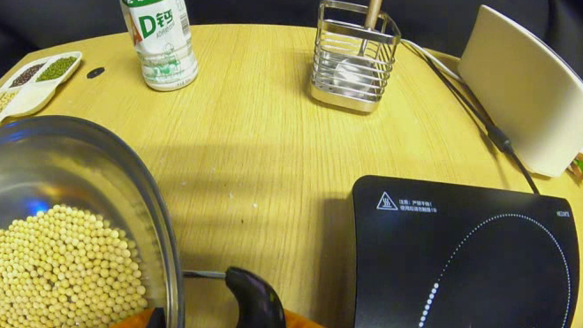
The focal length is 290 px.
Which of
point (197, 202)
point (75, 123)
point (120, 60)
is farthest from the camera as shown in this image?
point (120, 60)

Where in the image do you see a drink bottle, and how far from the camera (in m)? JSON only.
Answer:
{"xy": [157, 18], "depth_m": 0.221}

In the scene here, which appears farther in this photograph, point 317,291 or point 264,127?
point 264,127

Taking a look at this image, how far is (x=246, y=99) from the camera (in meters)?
0.306

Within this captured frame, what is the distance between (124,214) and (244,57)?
0.971 feet

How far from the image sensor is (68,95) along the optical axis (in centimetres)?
29.6

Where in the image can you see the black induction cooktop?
(464, 270)

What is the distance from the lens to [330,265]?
7.58 inches

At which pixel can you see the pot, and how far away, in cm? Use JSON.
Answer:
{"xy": [22, 172], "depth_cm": 14.7}

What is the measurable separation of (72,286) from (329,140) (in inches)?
10.33

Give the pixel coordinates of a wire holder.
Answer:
(353,53)

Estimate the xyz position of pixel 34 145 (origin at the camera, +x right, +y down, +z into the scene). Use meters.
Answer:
(-0.183, -0.021, 0.143)

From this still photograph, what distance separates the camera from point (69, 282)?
137 millimetres

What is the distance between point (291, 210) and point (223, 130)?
0.115 meters

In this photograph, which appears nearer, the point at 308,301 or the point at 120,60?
the point at 308,301

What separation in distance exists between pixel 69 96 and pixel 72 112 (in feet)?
0.164

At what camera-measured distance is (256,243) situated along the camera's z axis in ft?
0.653

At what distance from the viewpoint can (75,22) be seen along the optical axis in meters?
0.405

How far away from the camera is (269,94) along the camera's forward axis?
1.033ft

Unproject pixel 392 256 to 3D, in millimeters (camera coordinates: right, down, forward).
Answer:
(60, 55, 145)

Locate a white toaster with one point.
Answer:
[530, 93]

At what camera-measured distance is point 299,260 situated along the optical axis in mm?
194
